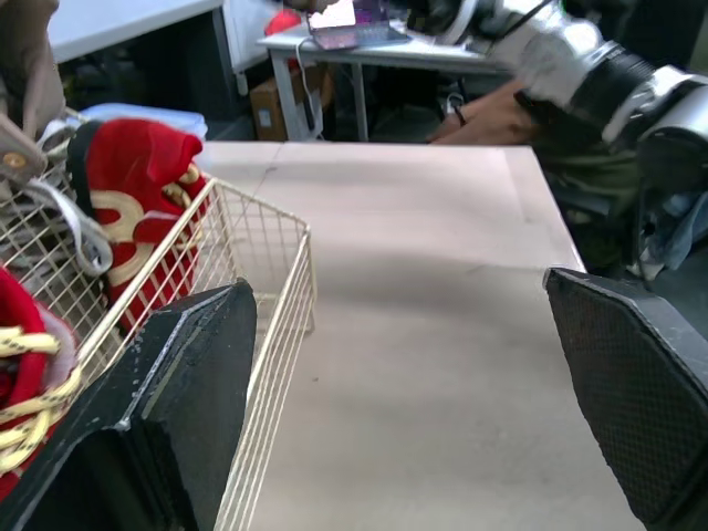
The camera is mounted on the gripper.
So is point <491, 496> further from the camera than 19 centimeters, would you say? yes
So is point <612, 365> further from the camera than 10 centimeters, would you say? no
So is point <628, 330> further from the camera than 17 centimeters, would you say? no
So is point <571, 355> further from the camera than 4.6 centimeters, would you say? yes
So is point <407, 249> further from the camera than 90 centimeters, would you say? no
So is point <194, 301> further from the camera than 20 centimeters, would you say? no
